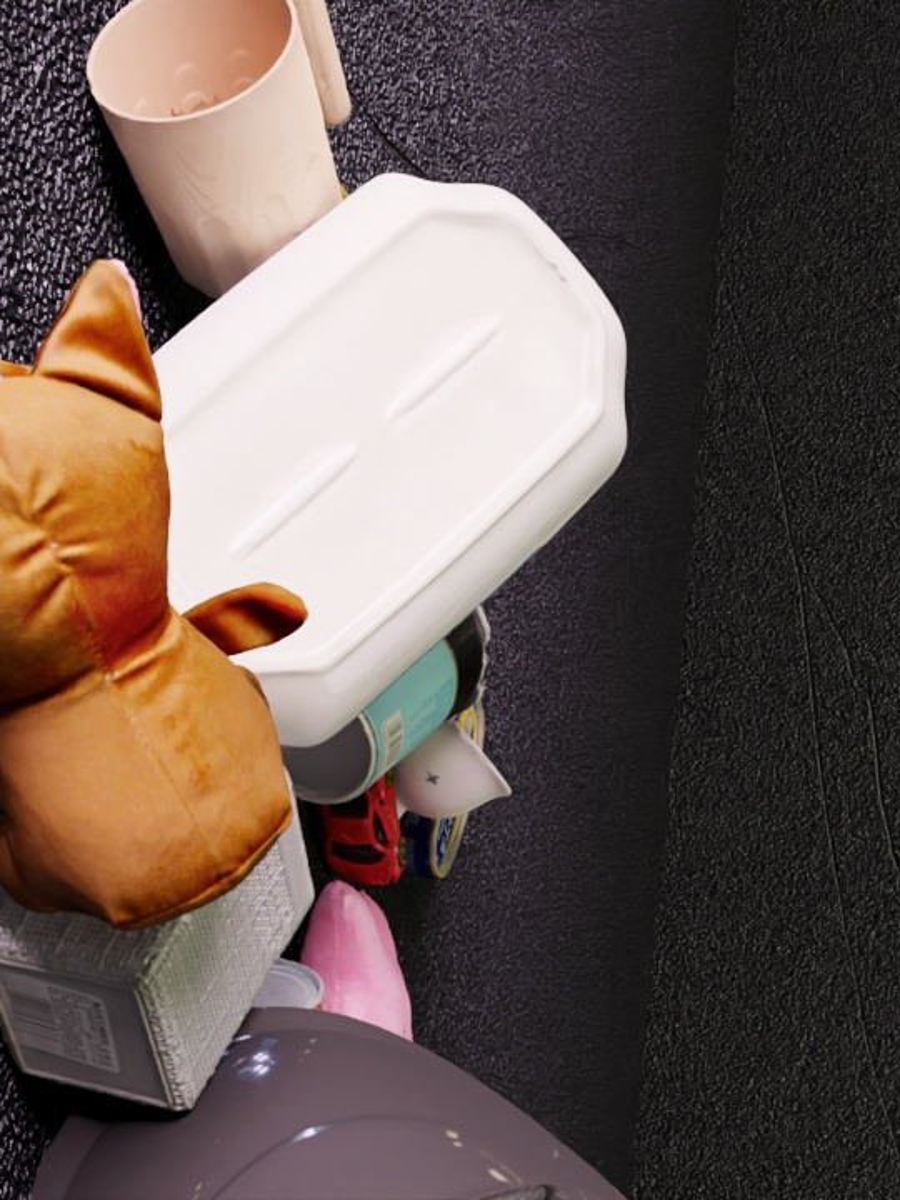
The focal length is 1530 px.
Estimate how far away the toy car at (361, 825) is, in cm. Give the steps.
Endpoints: (380, 778), (379, 886)
Actual size ≈ 6.3 cm
Apparent size = √((380 - 379)² + (886 - 778)²) = 108 px
Depth = focal length · actual size / apparent size = 1530 · 6.3 / 108 = 89.2 cm
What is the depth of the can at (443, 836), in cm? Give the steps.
Endpoints: (474, 704), (430, 880)
Actual size ≈ 12.3 cm
Apparent size = √((474 - 430)² + (880 - 704)²) = 181 px
Depth = focal length · actual size / apparent size = 1530 · 12.3 / 181 = 104.0 cm
